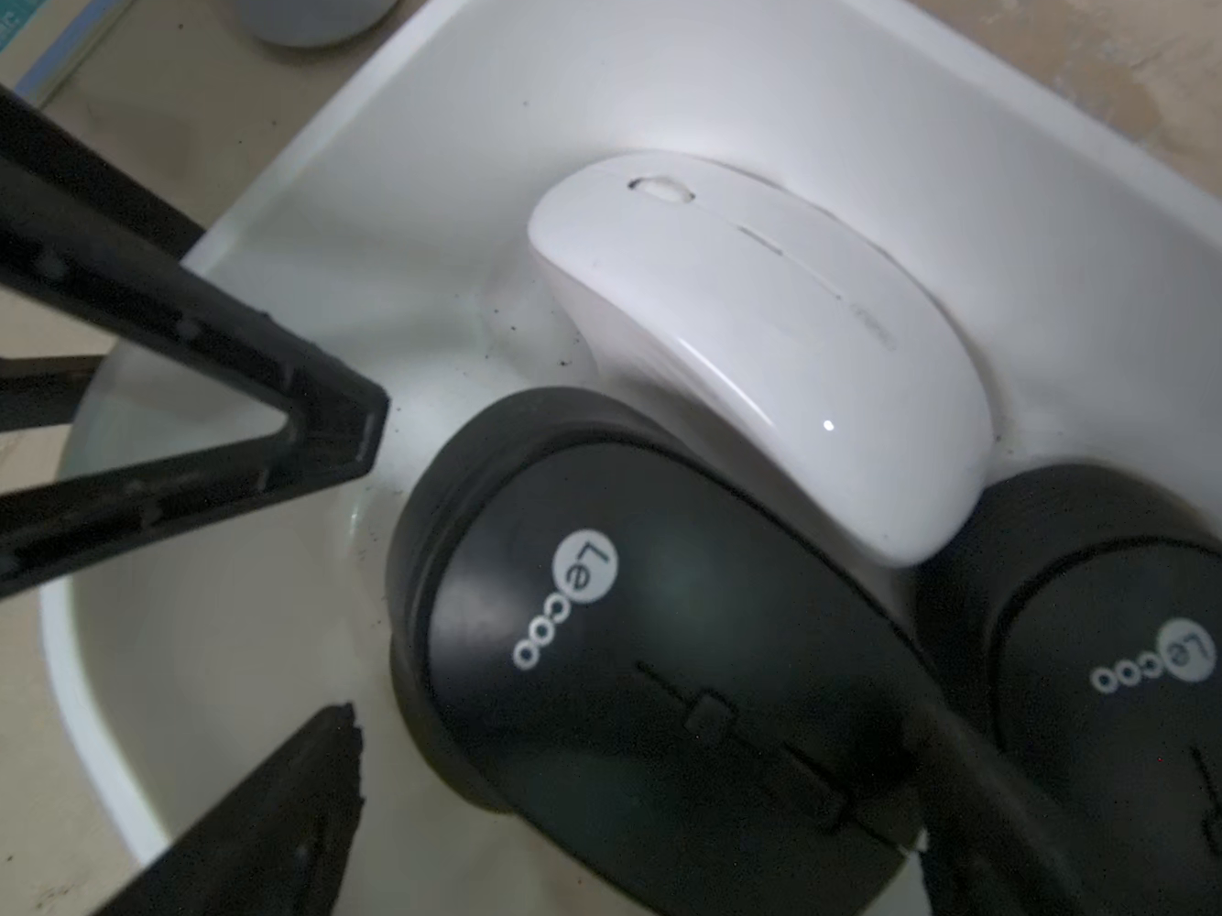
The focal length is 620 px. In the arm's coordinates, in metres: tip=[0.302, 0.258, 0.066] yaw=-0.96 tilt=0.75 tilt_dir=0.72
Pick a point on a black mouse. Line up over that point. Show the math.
Black mouse: pixel (660, 688)
Spot straight below the gripper: (638, 750)
Error right in the image ≈ 0.004 m
Error up in the image ≈ 0.009 m
Image right, in the arm's axes = (cos(yaw), sin(yaw)) = (cos(-0.96), sin(-0.96)) = (0.574, -0.819)
Image up, in the arm's axes = (-sin(yaw), cos(yaw)) = (0.819, 0.574)
Move = error right × image right + error up × image up = 0.004 × (0.574, -0.819) + 0.009 × (0.819, 0.574) = (0.010, 0.002) m
New position = tip + move = (0.302, 0.258) + (0.010, 0.002) = (0.312, 0.260) m
Length of the move = √(0.010² + 0.002²) = 0.010 m
Lined up before moving (within 0.02 m)? 0.010 < 0.02, so yes
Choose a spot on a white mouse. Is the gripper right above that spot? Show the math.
White mouse: pixel (727, 299)
Spot straight below the gripper: (638, 750)
Error right in the image ≈ 0.016 m
Error up in the image ≈ 0.072 m
Image right, in the arm's axes = (cos(yaw), sin(yaw)) = (cos(-0.96), sin(-0.96)) = (0.574, -0.819)
Image up, in the arm's axes = (-sin(yaw), cos(yaw)) = (0.819, 0.574)
Move = error right × image right + error up × image up = 0.016 × (0.574, -0.819) + 0.072 × (0.819, 0.574) = (0.068, 0.028) m
New position = tip + move = (0.302, 0.258) + (0.068, 0.028) = (0.370, 0.286) m
Length of the move = √(0.068² + 0.028²) = 0.074 m
Lined up (within 0.02 m)? 0.074 ≥ 0.02, so no
